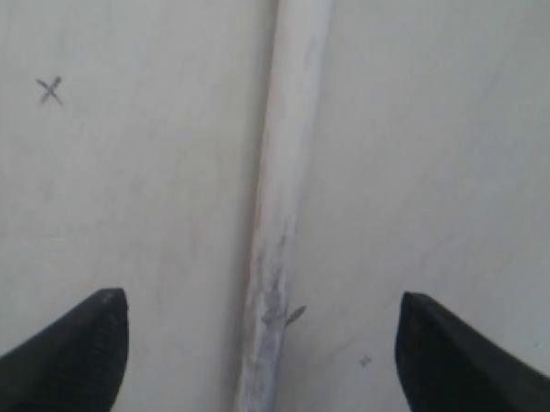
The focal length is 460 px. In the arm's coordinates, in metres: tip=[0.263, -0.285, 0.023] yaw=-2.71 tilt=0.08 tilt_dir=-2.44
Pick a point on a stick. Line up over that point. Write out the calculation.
Stick: at (301, 23)
Going straight down, the gripper lands at: (263, 280)
Offset right in the image: about 0.011 m
Offset up in the image: about 0.074 m
Image right, in the arm's axes = (cos(yaw), sin(yaw)) = (cos(-2.71), sin(-2.71)) = (-0.908, -0.418)
Image up, in the arm's axes = (-sin(yaw), cos(yaw)) = (0.418, -0.908)
Move = offset right * image right + offset up * image up = 0.011 * (-0.908, -0.418) + 0.074 * (0.418, -0.908) = (0.021, -0.072) m
Goal = tip + move = (0.263, -0.285) + (0.021, -0.072) = (0.284, -0.357) m
Distance to move = sqrt(0.021^2 + (-0.072)^2) = 0.075 m
Lined up before the move (within 0.02 m)? 0.075 >= 0.02, so no
